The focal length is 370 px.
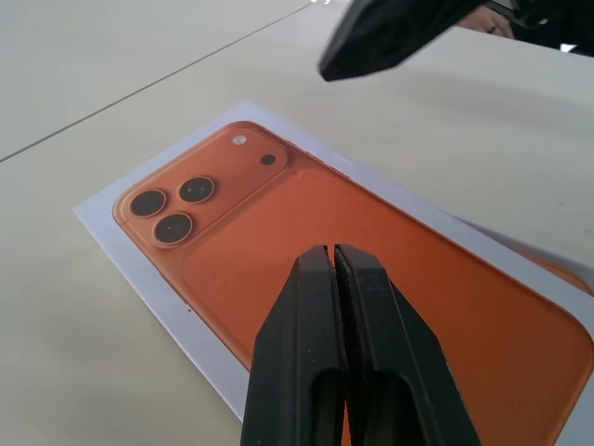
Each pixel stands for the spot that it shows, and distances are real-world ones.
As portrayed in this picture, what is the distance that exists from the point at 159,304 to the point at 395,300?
0.09 meters

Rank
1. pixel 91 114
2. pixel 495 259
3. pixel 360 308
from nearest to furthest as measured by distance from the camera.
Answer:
1. pixel 360 308
2. pixel 495 259
3. pixel 91 114

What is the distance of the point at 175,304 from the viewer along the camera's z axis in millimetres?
131

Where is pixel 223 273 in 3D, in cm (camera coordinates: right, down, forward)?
(-2.7, 1.8, 13.3)

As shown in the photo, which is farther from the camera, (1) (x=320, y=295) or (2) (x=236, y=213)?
(2) (x=236, y=213)

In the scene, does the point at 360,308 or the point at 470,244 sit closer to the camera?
the point at 360,308

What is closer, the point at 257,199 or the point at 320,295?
the point at 320,295

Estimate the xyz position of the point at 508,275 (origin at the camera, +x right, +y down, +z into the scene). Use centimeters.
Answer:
(7.0, 1.7, 12.0)

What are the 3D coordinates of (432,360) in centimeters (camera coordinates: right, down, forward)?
(2.2, 2.2, 6.0)

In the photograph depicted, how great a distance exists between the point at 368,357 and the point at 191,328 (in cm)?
8.2

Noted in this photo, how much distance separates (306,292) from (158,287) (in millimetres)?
84

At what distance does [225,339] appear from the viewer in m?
0.12

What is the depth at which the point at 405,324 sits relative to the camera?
0.214 feet

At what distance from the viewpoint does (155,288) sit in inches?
5.34

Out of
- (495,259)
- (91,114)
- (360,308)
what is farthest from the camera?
(91,114)

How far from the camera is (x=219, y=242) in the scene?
0.464 ft

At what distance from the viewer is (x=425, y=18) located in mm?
128

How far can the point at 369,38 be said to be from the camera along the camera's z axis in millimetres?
134

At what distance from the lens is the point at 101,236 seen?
0.15 metres

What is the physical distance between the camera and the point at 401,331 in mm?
64

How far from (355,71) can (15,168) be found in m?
0.20

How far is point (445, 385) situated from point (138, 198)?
5.87 inches

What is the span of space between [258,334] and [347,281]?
0.02 meters
